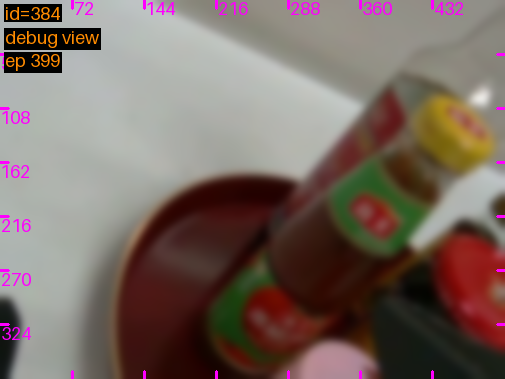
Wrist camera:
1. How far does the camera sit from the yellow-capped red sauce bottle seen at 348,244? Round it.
27 cm.
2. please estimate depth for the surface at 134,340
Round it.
33 cm.
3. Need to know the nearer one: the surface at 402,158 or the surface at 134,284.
The surface at 402,158.
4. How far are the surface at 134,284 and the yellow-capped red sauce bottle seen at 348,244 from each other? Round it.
14 cm.
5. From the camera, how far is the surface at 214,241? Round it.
41 cm.
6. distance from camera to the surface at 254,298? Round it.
30 cm.
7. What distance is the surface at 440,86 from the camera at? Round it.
31 cm.
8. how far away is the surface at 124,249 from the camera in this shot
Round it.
37 cm.
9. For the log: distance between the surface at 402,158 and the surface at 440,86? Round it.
8 cm.
